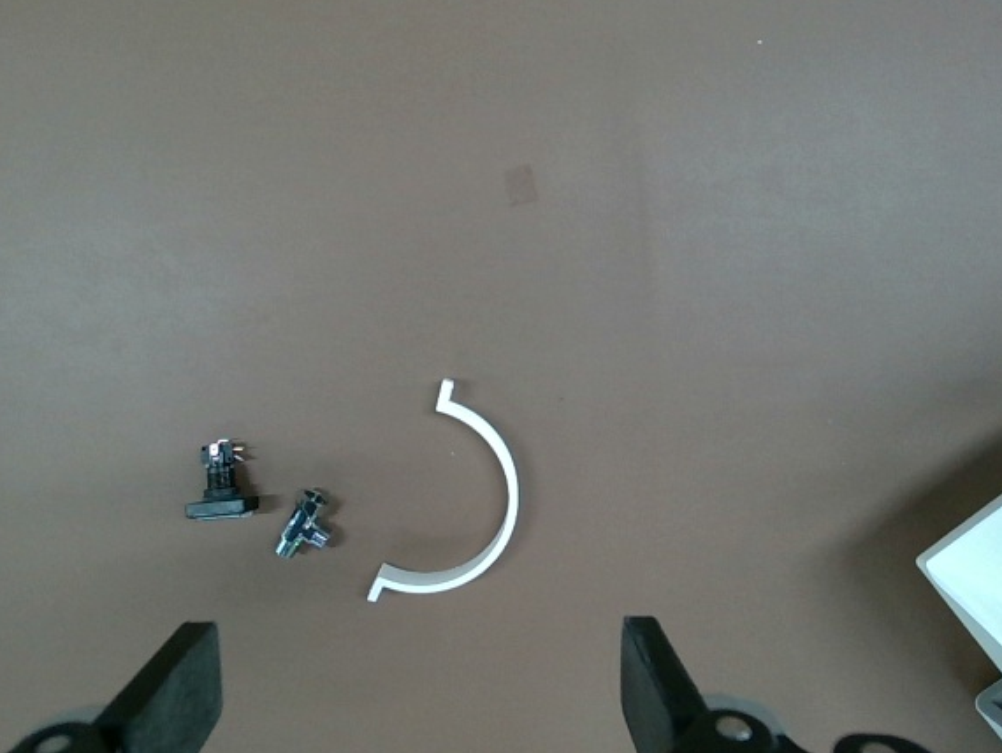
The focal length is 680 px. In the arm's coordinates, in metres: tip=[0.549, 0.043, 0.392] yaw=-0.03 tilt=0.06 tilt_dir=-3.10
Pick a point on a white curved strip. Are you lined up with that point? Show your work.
White curved strip: pixel (398, 579)
Going straight down, the gripper lands at: (487, 406)
Gap right in the picture ~ -0.078 m
Gap up in the picture ~ -0.142 m
Picture right, in the arm's axes = (cos(yaw), sin(yaw)) = (cos(-0.03), sin(-0.03)) = (1.000, -0.030)
Picture up, in the arm's axes = (-sin(yaw), cos(yaw)) = (0.030, 1.000)
Move = gap right * picture right + gap up * picture up = -0.078 * (1.000, -0.030) + (-0.142) * (0.030, 1.000) = (-0.082, -0.140) m
Goal = tip + move = (0.549, 0.043) + (-0.082, -0.140) = (0.467, -0.097) m
Length of the move = sqrt((-0.082)**2 + (-0.140)**2) = 0.162 m
Lined up (within 0.02 m)? 0.162 >= 0.02, so no
